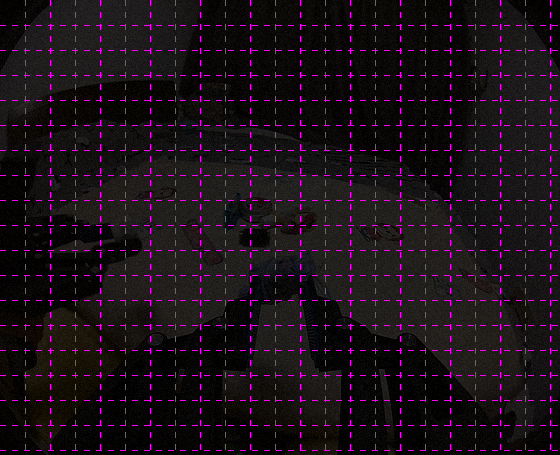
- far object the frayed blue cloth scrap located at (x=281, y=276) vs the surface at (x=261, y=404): surface at (x=261, y=404)
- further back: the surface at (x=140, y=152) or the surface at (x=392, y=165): surface at (x=392, y=165)
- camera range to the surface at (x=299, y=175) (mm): 701
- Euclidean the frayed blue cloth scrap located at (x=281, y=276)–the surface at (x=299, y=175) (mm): 614
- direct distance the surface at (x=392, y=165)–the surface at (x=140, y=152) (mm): 1417
